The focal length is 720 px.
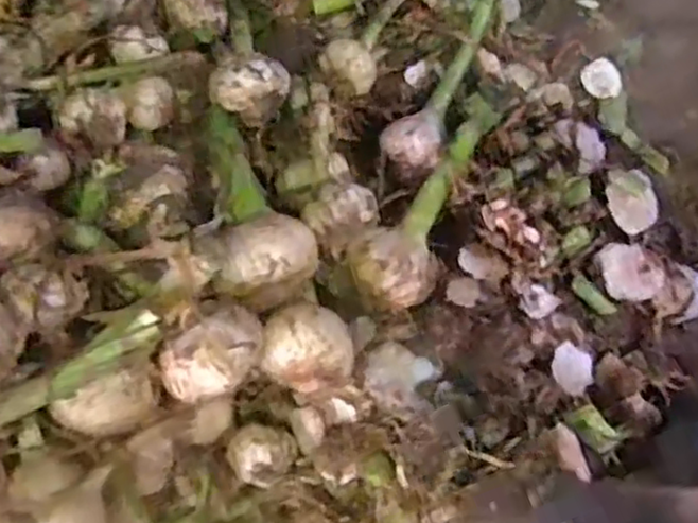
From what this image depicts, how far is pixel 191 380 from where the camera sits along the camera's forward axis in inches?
15.85

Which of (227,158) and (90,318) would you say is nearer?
(90,318)

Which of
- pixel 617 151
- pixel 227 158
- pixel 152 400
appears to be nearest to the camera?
pixel 152 400

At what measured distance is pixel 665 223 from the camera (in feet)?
1.710

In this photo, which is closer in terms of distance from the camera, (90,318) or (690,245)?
(90,318)

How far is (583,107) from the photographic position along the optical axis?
0.540 metres

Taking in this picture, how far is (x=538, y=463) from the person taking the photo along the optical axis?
47.9 centimetres

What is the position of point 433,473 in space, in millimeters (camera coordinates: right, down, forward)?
(51, 127, 444)

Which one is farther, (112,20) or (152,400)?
(112,20)

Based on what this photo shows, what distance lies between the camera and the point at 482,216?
20.06 inches

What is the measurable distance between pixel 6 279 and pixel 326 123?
0.214 metres

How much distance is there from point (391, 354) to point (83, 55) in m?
0.283

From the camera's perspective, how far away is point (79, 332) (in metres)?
0.411

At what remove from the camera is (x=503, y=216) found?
0.489 meters

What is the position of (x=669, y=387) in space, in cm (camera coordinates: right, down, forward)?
(22.1, 8.7, 49.3)

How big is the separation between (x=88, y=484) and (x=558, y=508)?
0.926ft

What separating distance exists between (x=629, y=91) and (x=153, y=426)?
1.371 feet

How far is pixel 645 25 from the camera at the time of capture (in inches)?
21.52

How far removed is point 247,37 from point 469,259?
0.233m

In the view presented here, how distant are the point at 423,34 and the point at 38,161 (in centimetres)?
27.6

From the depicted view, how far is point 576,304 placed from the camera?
0.511m

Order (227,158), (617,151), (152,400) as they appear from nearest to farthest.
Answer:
(152,400)
(227,158)
(617,151)

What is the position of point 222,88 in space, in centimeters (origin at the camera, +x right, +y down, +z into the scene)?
(-7.7, -10.6, 44.2)
